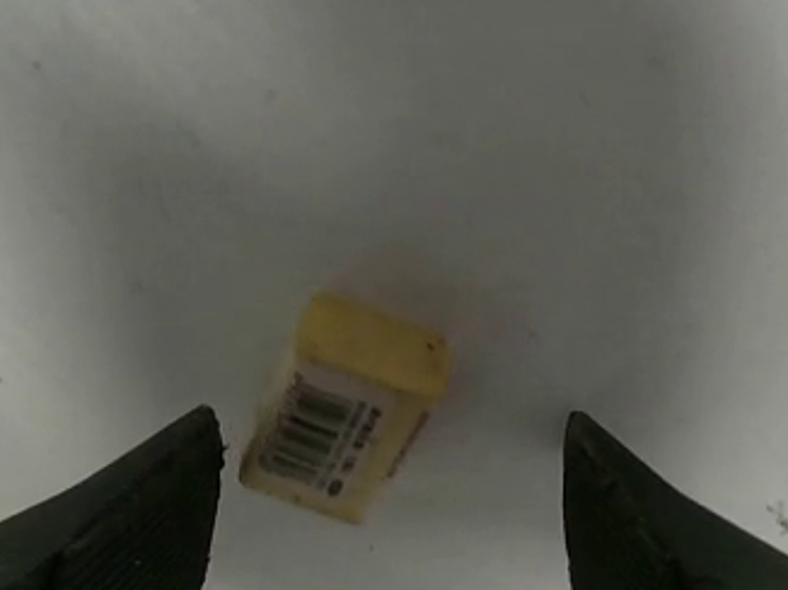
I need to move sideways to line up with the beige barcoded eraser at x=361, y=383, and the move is 0.003 meters left.
